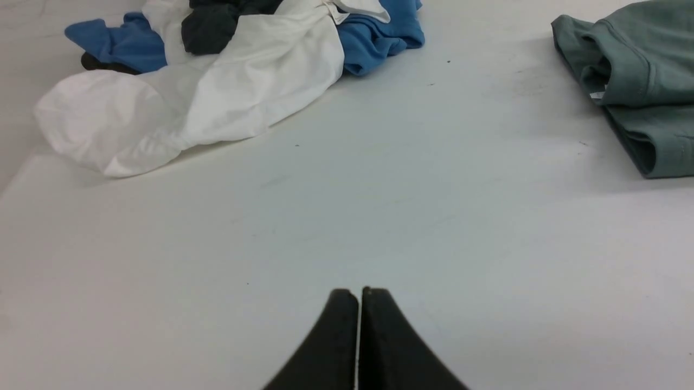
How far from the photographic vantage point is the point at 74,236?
14.37 inches

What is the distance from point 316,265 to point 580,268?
15.2 centimetres

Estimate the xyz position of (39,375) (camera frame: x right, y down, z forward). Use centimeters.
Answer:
(-17.2, 9.7, 27.3)

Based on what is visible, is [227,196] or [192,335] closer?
[192,335]

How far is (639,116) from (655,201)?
0.07 metres

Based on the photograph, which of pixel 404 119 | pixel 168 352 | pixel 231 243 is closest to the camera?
pixel 168 352

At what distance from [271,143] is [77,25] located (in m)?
0.39

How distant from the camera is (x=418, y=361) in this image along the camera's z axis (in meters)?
0.08

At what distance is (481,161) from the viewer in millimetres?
358

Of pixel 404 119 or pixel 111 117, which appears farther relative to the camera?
pixel 111 117

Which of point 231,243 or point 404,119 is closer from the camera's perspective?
point 231,243

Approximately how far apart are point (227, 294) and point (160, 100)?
0.895 ft

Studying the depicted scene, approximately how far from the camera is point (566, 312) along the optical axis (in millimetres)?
253

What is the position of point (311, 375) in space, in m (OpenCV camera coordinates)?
(-0.006, 0.028, 0.078)

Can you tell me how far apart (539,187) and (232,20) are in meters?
0.34

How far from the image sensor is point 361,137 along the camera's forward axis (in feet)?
1.34

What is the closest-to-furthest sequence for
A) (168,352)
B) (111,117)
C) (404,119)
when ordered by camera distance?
(168,352), (404,119), (111,117)

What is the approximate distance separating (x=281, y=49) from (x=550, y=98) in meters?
0.24

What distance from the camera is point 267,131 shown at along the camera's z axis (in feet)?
1.44

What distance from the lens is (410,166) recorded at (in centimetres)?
36.8

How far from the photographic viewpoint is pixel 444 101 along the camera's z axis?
0.43 meters

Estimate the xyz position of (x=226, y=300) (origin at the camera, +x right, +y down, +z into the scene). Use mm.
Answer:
(-74, 60, 294)

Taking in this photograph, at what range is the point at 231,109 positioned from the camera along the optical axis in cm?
43.7
